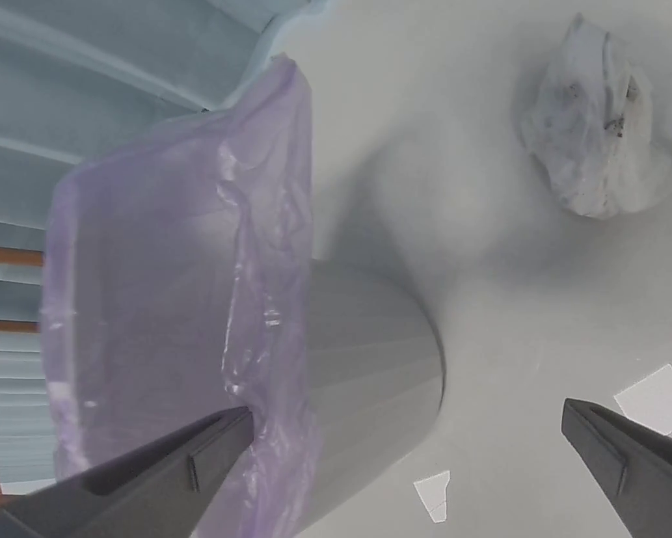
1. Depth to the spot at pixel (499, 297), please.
Approximately 9.1 inches.
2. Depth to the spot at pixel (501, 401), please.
Approximately 8.7 inches.
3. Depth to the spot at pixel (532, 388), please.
Approximately 8.1 inches.
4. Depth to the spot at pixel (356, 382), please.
Approximately 7.2 inches.
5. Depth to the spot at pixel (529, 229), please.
Approximately 8.6 inches.
